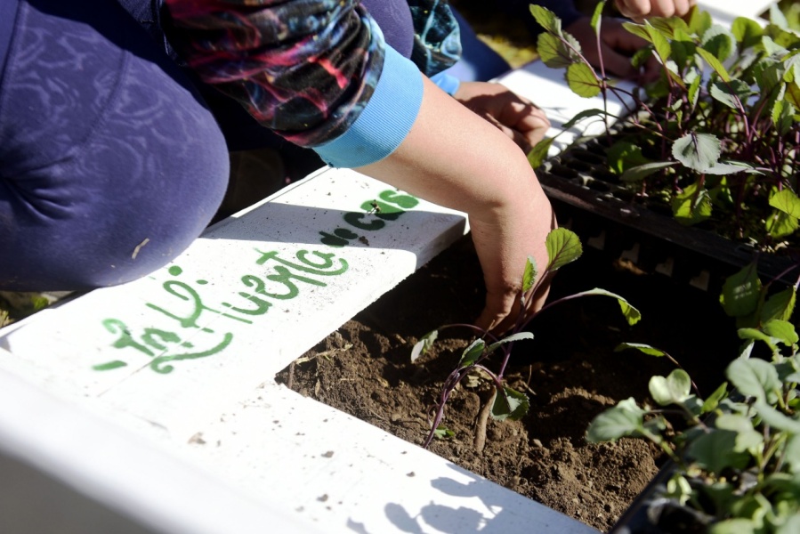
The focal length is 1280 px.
Measured from the camera, the green leaf seen at (x=623, y=304) is 92 cm away.
The z-distance from the camera to the blue knit cuff seen at (x=380, y=117) is 92 cm.
Looking at point (x=456, y=294) and point (x=212, y=182), the camera sits closer to point (x=212, y=182).
The camera sees point (x=283, y=267) at a depth of 98 cm.
Measured from the camera, point (x=780, y=306) is 93 cm away.
